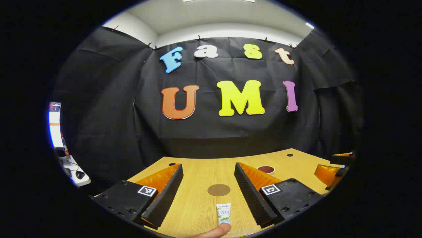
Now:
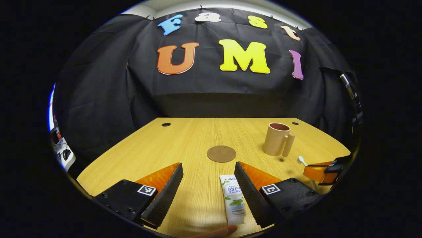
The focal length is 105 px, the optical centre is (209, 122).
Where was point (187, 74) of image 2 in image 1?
[189, 120]
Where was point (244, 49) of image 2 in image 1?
[240, 91]
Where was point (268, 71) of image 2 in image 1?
[263, 111]
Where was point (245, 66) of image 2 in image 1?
[241, 110]
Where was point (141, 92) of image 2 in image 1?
[148, 132]
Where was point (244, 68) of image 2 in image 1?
[240, 112]
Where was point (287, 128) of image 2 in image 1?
[274, 171]
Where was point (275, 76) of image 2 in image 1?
[269, 115]
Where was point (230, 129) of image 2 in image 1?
[228, 170]
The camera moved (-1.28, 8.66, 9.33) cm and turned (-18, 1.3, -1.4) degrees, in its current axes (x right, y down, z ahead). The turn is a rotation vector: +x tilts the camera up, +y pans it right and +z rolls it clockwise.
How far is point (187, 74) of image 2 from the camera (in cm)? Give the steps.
Match in image 1: (189, 120)
Lens distortion: too large to triangulate
Estimated depth ≈ 56.6 cm
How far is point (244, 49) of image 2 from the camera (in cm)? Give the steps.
Match in image 1: (240, 91)
Lens distortion: too large to triangulate
Estimated depth ≈ 50.8 cm
